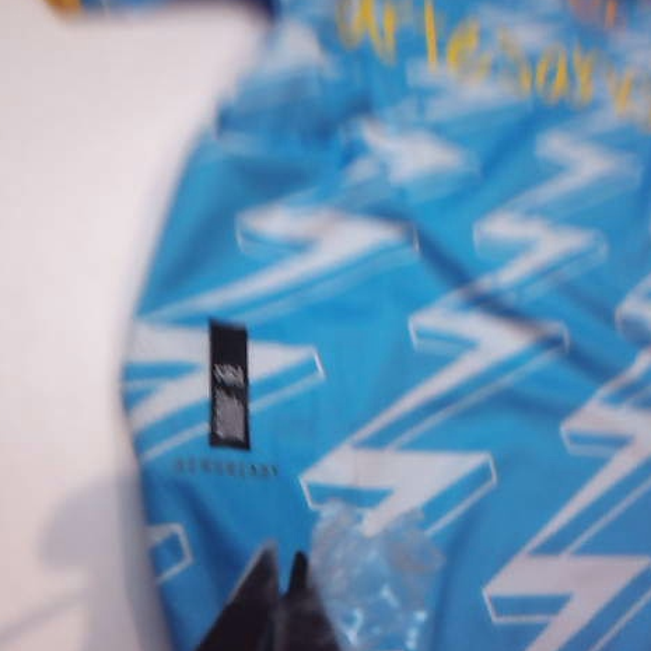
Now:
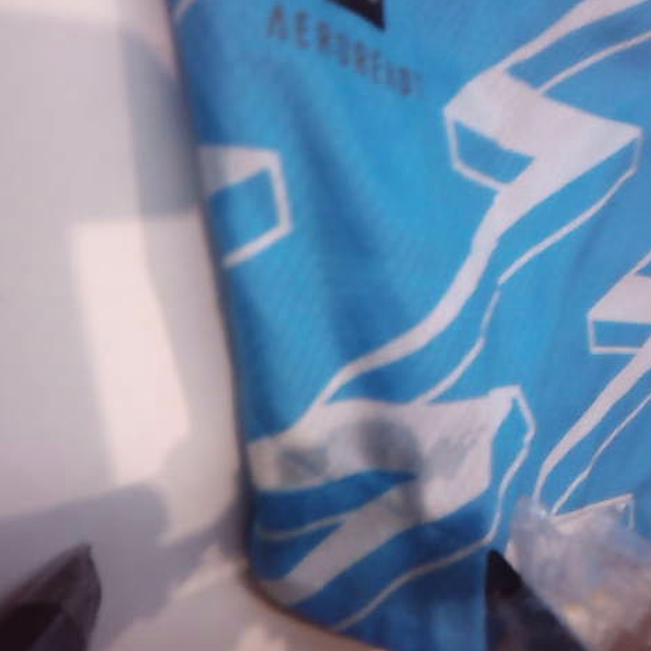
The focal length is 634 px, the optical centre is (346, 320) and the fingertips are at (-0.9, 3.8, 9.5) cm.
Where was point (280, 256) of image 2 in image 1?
[186, 575]
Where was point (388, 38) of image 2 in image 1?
[253, 453]
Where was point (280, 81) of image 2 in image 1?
[181, 490]
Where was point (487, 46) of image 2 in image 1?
[333, 436]
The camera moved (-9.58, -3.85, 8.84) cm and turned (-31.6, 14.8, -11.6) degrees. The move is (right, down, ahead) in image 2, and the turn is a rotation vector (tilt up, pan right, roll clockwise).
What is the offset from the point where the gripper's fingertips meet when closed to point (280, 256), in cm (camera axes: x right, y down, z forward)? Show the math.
Same point in image 1: (186, 575)
Lens distortion: small
Corrected for the turn = (186, 575) rotated by (31.6, -14.8, 11.6) degrees = (-10, 162)
Parallax in x = -10 - 280 = -290 px
Pixels from centre = -10 - 346 = -356 px
Depth = (focal length · move right - pixels from centre · move ahead) / parallax = (634 · (-9.58) - (-356) · 8.84) / (-290) = (-6073.72 - (-3147.04)) / (-290) = -2926.68 / (-290) = 10.1 cm
Right of the camera = (x - centre x) · depth / focal length = (280 - 346) · 10.1 / 634 = -1.1 cm
Down from the camera = (y - centre y) · depth / focal length = (256 - 320) · 10.1 / 634 = -1.0 cm
Offset = (right, down, depth) - fingertips = (-1.1, -1.0, 10.1) - (-0.9, 3.8, 9.5) = (-0.2, -4.8, 0.6) cm
If I closed now, would that point be between the fingertips? no
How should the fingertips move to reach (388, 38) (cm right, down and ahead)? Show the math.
Same point in image 1: (253, 453)
Lens distortion: small
Corrected for the turn = (253, 453) rotated by (31.6, -14.8, 11.6) degrees = (72, 44)
Parallax in x = 72 - 388 = -316 px
Pixels from centre = 72 - 346 = -274 px
Depth = (focal length · move right - pixels from centre · move ahead) / parallax = (634 · (-9.58) - (-274) · 8.84) / (-316) = (-6073.72 - (-2422.16)) / (-316) = -3651.56 / (-316) = 11.6 cm
Right of the camera = (x - centre x) · depth / focal length = (388 - 346) · 11.6 / 634 = 0.8 cm
Down from the camera = (y - centre y) · depth / focal length = (38 - 320) · 11.6 / 634 = -5.2 cm
Offset = (right, down, depth) - fingertips = (0.8, -5.2, 11.6) - (-0.9, 3.8, 9.5) = (1.7, -9.0, 2.1) cm
If I closed now, would that point be between the fingertips? no
